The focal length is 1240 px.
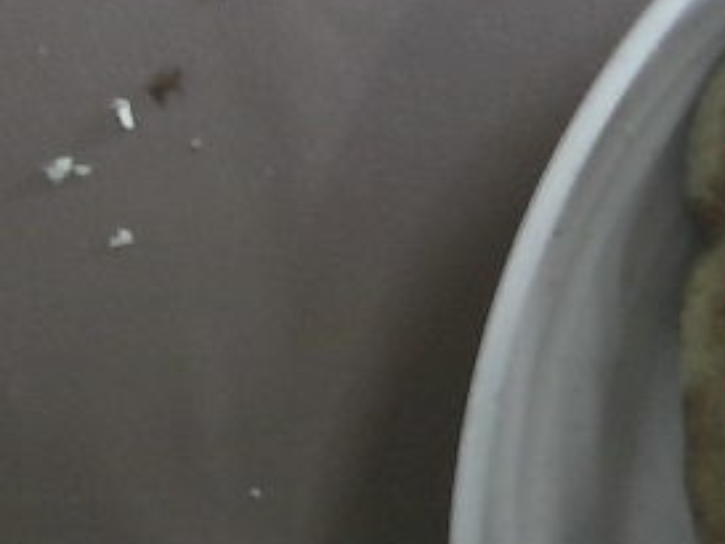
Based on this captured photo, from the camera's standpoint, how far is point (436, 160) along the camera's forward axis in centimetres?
16.1

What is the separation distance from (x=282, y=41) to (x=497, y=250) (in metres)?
0.04

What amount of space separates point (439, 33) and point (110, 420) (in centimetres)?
6.4

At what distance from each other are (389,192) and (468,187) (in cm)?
1.1

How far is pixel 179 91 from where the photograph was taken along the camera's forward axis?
0.501ft

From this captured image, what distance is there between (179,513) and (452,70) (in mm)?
66

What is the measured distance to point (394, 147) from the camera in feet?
0.52

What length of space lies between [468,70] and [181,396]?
0.183ft

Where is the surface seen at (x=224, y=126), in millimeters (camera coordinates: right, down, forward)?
(-17, -18, 154)

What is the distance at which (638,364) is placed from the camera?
0.535 feet

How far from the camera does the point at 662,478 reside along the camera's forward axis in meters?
0.17

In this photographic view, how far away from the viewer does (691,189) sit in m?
0.15

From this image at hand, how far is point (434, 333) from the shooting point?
0.16m

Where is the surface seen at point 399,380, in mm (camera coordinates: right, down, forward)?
(5, 14, 163)

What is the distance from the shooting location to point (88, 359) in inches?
6.06

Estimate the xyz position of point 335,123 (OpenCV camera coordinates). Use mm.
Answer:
(-3, -19, 157)

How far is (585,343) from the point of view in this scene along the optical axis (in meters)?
0.16

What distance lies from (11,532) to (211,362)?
31 mm
